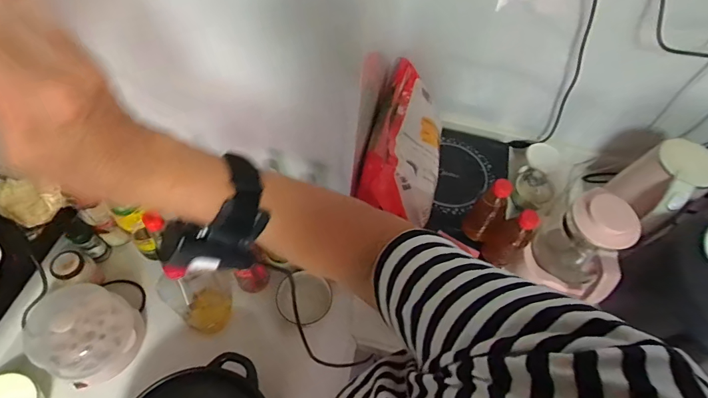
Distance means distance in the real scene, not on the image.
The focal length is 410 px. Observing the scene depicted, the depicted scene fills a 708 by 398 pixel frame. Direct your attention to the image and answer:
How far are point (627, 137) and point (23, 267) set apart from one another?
1.21m

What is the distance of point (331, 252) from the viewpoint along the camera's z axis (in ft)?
1.07

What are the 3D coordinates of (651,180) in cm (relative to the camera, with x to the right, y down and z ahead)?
(64.9, -4.0, 89.5)

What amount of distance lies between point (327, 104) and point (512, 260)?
504 millimetres

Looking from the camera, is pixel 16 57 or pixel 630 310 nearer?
pixel 16 57

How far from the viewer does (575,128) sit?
3.292ft

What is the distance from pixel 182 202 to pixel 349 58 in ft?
1.00

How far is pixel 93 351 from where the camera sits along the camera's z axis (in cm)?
70.5

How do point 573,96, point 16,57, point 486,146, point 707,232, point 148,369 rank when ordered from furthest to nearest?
point 486,146 > point 573,96 > point 148,369 > point 707,232 > point 16,57

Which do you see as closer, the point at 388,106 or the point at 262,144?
the point at 262,144

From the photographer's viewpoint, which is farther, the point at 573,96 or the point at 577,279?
the point at 573,96

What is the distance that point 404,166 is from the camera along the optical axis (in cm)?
75.7

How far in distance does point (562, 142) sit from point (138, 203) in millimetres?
1030

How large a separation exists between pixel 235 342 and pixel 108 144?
0.67 metres

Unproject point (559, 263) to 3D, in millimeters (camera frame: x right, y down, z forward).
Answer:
(408, 129, 815)

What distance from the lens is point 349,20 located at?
45.6cm

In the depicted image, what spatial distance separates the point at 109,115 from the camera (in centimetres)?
23.2

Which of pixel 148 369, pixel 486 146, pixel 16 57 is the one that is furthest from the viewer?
pixel 486 146

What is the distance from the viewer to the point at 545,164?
3.344 feet

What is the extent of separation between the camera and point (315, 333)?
75.9 centimetres

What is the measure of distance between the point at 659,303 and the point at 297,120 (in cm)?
64.8

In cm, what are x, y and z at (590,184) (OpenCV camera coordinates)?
(59.8, -3.6, 103.8)

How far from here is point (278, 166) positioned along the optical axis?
72.1 centimetres
